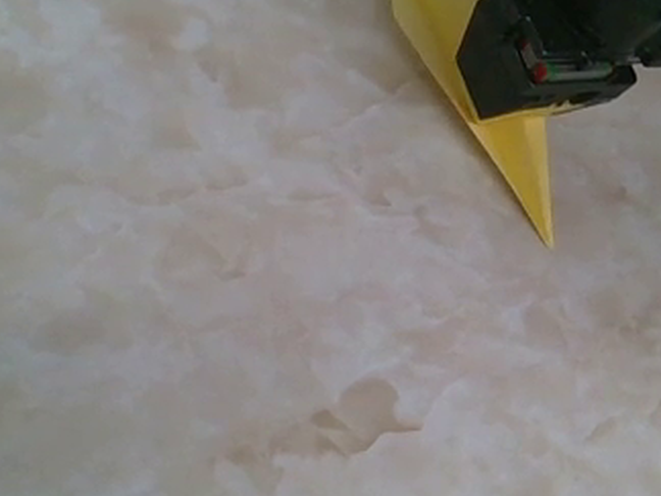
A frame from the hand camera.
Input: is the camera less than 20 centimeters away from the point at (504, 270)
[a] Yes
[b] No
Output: b
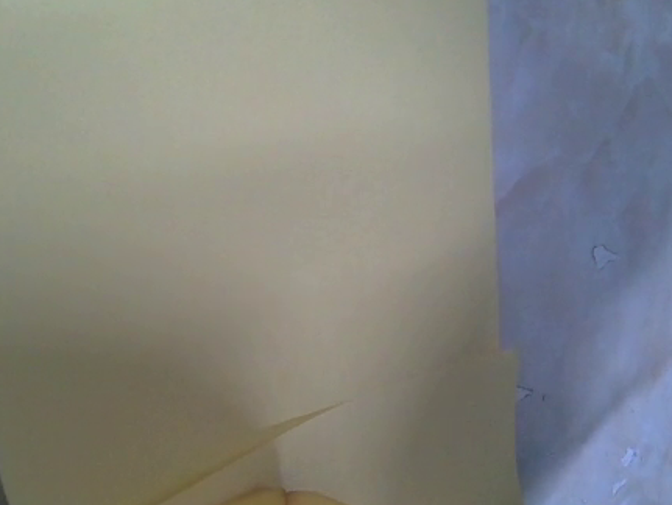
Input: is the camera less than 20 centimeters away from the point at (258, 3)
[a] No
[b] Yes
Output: b
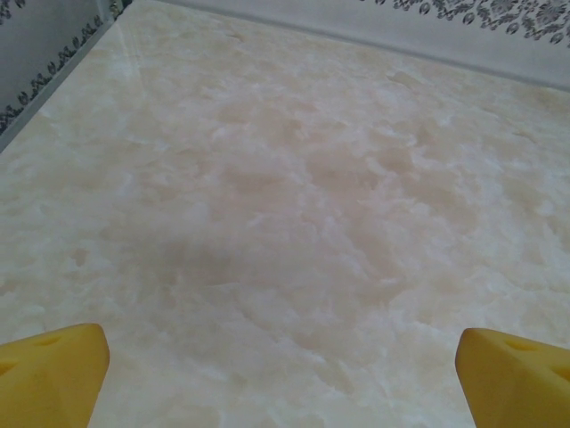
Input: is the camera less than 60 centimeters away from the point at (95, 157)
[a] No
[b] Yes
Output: b
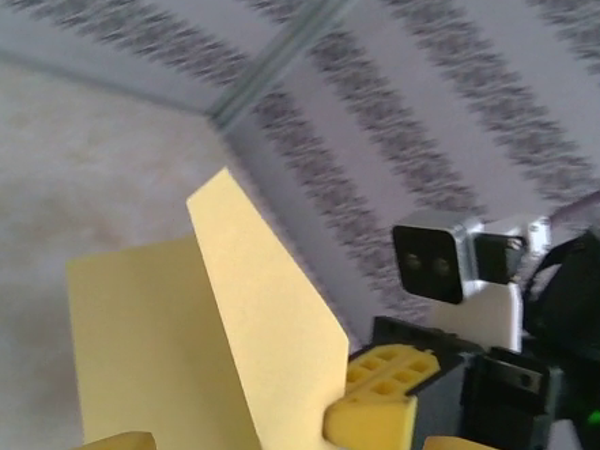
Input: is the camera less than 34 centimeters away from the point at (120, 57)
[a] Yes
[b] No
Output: b
